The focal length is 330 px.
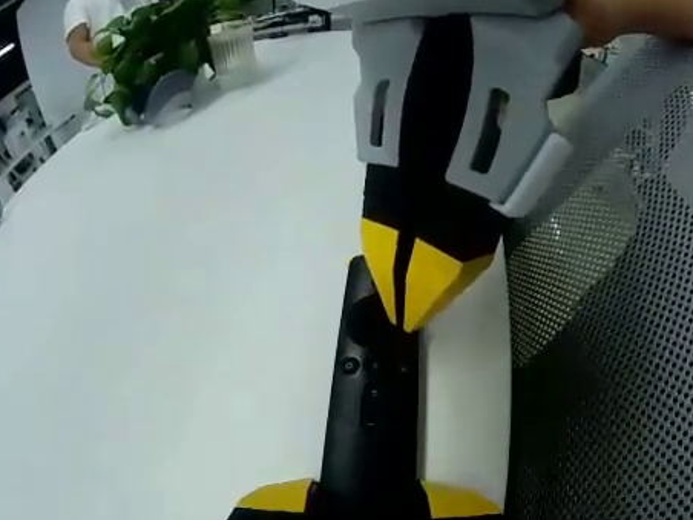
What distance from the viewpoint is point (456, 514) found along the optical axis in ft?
0.223

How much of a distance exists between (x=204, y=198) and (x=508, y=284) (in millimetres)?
251

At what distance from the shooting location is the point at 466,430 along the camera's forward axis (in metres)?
0.124

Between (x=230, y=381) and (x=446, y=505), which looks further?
(x=230, y=381)

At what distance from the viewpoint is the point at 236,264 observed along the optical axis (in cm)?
20.6

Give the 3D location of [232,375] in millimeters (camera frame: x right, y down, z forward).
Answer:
(-60, 57, 153)

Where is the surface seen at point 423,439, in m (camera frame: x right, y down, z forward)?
(0.034, 0.078, 0.123)

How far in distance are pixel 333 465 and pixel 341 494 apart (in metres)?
0.013

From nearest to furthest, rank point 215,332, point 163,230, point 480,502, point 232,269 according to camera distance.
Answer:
point 480,502 → point 215,332 → point 232,269 → point 163,230

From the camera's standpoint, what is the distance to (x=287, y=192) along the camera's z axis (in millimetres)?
255

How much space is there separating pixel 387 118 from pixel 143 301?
19.1 centimetres

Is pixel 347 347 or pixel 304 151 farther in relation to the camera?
pixel 304 151

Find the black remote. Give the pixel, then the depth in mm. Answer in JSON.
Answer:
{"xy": [368, 417], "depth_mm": 124}

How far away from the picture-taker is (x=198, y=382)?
0.494ft

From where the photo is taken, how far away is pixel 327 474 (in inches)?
4.37

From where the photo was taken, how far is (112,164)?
0.383 metres

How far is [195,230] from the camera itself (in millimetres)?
236

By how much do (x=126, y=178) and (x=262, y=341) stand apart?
1.072 feet
